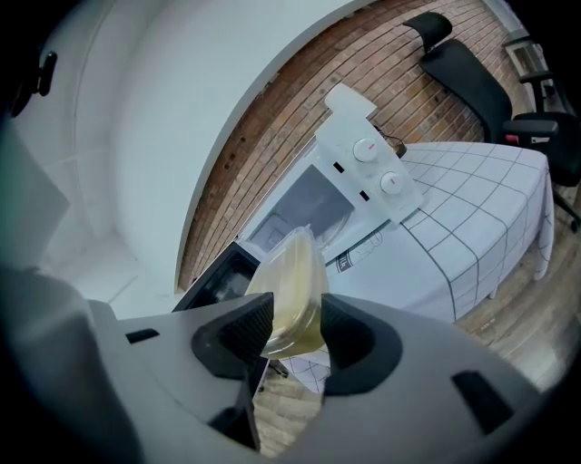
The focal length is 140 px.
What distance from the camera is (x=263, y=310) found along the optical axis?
9.5 centimetres

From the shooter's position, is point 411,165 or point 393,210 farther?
point 411,165

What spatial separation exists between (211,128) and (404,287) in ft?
2.91

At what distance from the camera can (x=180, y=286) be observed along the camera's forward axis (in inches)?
70.49

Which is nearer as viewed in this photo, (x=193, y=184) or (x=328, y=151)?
(x=328, y=151)

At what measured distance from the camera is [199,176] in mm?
660

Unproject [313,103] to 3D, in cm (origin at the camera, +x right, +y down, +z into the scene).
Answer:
(9.7, -59.6, 51.5)

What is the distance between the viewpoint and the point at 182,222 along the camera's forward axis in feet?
2.82

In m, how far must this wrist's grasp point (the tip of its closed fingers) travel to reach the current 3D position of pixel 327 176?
0.23

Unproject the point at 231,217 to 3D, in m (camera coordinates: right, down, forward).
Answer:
(-0.429, -0.083, 0.911)

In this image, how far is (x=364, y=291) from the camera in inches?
8.93

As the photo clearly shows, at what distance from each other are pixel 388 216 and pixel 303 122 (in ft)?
1.99

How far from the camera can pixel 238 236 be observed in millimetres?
378

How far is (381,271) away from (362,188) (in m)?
0.17

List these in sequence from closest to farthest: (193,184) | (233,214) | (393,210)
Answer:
(393,210) < (193,184) < (233,214)

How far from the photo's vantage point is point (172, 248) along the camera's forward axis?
106.7 cm

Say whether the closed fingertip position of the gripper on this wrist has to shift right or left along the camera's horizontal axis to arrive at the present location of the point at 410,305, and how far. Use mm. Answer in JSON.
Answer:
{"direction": "right", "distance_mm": 171}

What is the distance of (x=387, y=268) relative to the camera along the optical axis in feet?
0.71

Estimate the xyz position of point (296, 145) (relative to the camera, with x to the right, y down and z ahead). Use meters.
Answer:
(0.016, -0.420, 0.627)

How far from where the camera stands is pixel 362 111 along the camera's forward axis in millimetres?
392

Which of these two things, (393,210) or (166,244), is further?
(166,244)

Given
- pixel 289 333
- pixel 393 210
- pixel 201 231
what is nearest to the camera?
pixel 289 333

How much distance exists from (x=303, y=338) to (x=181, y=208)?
1.08m

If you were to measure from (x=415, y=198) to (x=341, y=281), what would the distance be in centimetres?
23.4

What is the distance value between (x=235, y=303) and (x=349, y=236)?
11.43 inches

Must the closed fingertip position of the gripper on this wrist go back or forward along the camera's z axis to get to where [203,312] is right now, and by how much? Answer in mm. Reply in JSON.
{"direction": "back", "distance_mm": 43}

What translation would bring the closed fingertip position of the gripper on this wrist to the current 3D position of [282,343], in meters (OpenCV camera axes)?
(-0.003, 0.056, 0.001)
